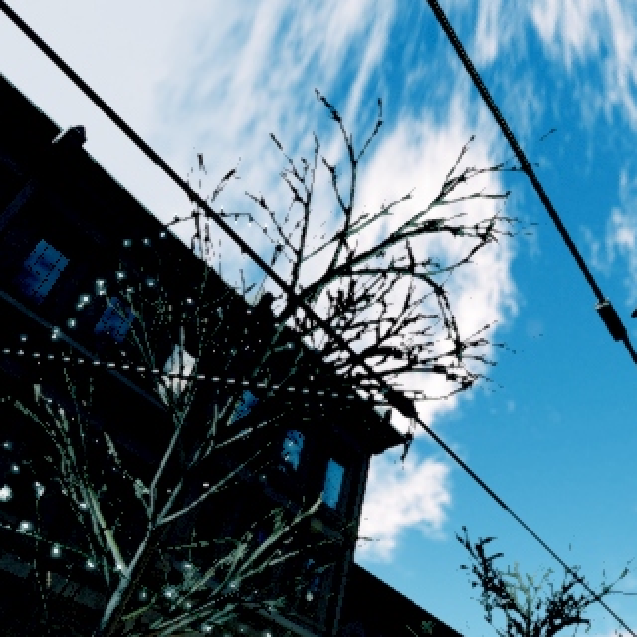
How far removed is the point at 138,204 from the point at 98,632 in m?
9.86

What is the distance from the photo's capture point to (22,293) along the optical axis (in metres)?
12.8

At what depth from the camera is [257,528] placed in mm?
13950

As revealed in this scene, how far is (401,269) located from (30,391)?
729cm

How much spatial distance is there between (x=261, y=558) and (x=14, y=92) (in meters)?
10.2

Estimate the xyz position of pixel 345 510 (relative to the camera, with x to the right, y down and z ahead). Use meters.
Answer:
(0.73, 5.18, 16.47)

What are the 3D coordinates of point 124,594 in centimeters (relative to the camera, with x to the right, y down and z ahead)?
(-224, 324, 733)

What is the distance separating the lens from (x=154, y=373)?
13.1 ft

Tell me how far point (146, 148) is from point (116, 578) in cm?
1054

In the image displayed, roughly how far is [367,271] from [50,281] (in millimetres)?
7637

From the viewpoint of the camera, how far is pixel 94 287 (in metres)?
13.9

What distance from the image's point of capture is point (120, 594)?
24.0ft

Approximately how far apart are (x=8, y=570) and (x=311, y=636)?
633cm

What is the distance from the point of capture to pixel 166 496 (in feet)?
41.4

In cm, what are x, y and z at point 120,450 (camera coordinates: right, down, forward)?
(-371, 263, 1257)

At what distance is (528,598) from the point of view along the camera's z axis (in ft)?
44.6

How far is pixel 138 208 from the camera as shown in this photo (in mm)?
14950

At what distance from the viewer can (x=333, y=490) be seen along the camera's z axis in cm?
1645
